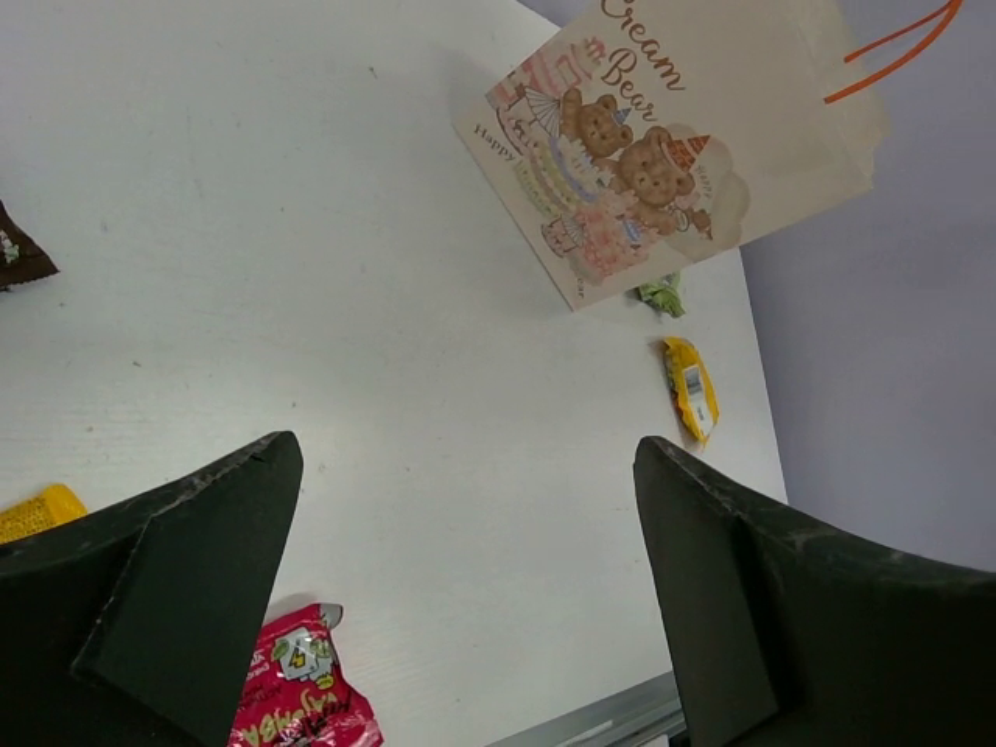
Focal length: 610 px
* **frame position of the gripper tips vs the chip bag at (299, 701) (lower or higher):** higher
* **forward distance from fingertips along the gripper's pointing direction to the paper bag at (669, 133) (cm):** 35
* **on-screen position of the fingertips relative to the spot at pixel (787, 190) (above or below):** below
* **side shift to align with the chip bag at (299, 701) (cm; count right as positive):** -10
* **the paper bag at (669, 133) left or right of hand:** right
